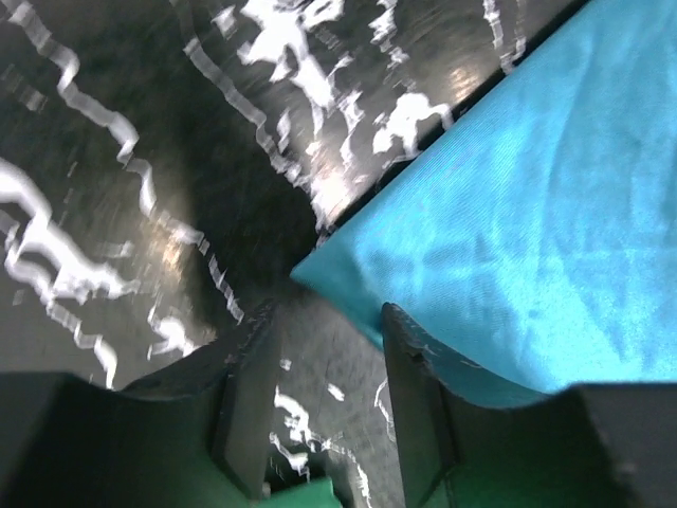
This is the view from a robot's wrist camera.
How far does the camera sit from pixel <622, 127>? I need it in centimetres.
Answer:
Approximately 17.0 cm.
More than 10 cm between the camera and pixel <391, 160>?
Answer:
Yes
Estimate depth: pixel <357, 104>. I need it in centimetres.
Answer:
14.2 cm or so.
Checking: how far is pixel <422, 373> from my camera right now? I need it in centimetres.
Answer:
8.1 cm, roughly.
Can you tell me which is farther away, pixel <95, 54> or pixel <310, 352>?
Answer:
Pixel <310, 352>, by depth.
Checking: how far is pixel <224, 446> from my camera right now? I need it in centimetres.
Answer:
It's 7.0 cm away.
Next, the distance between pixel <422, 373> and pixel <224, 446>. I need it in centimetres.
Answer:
It comes to 3.9 cm.
